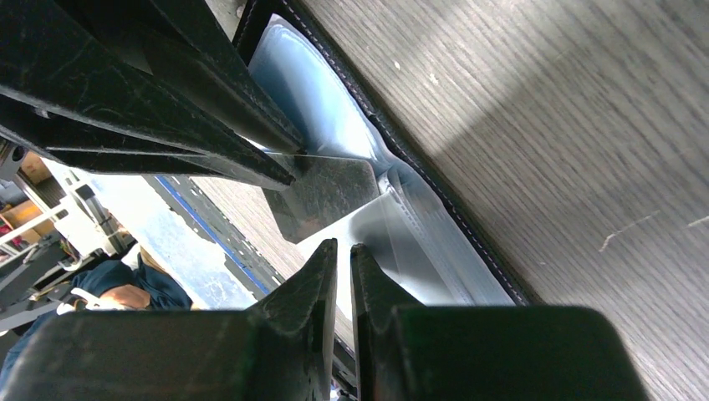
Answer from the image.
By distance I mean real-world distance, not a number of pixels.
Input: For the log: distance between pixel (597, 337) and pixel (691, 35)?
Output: ~66 millimetres.
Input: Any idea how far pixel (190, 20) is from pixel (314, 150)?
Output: ~60 millimetres.
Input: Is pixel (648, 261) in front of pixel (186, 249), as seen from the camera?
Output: Yes.
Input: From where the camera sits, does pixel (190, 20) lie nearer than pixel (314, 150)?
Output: Yes.
